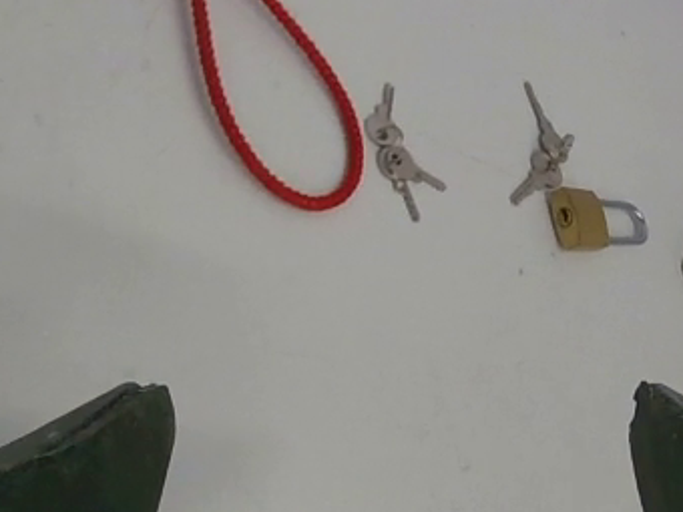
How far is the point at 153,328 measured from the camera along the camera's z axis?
0.803 feet

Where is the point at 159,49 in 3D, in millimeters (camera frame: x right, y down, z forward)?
(-62, -71, 281)

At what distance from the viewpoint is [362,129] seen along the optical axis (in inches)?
12.74

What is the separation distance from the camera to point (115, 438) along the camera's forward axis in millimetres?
124

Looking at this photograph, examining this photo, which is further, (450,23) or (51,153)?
(450,23)

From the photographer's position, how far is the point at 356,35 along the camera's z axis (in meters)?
0.340

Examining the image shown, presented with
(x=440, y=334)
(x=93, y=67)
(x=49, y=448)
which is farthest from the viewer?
(x=440, y=334)

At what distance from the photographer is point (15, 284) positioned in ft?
0.742

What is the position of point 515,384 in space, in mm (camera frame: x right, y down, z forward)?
(73, 54, 324)

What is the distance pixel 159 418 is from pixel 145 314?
0.103 meters

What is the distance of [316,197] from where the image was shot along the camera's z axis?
0.964 feet

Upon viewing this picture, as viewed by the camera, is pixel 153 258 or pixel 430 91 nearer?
pixel 153 258

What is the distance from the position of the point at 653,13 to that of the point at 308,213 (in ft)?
1.112

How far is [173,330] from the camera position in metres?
0.248

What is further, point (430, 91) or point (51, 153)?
point (430, 91)

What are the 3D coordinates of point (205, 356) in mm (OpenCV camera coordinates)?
(-43, 32, 251)

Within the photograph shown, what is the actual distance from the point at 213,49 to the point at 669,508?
0.231 metres

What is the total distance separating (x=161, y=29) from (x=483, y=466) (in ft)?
0.656

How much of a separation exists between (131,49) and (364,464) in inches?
6.38

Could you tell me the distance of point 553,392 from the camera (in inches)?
13.25

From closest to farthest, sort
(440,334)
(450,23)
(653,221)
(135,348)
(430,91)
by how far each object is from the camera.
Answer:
(135,348) < (440,334) < (430,91) < (450,23) < (653,221)

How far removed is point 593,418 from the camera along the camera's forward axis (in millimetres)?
346

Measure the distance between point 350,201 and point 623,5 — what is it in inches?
11.26
